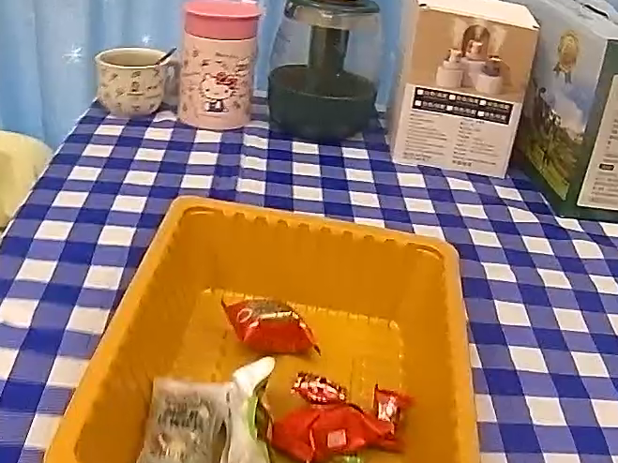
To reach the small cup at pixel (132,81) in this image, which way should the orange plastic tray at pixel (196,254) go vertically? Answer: Up
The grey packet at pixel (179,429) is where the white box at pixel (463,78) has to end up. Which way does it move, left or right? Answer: Left
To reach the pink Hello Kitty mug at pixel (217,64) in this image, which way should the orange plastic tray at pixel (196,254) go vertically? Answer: Up
